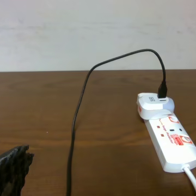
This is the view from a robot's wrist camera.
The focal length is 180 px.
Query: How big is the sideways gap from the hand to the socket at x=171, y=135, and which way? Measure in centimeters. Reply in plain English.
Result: The left-right offset of the socket at x=171, y=135 with respect to the end effector is 10.2 cm right.
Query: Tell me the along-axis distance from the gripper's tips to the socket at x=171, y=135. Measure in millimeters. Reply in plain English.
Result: The gripper's remaining advance to be level with the socket at x=171, y=135 is 182 mm.
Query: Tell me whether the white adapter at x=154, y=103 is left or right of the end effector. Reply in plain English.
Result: Relative to the gripper, the white adapter at x=154, y=103 is on the right.
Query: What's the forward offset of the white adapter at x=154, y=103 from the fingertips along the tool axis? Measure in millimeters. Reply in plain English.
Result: Only counting the approach direction, the white adapter at x=154, y=103 is forward of the fingertip plane by 230 mm.
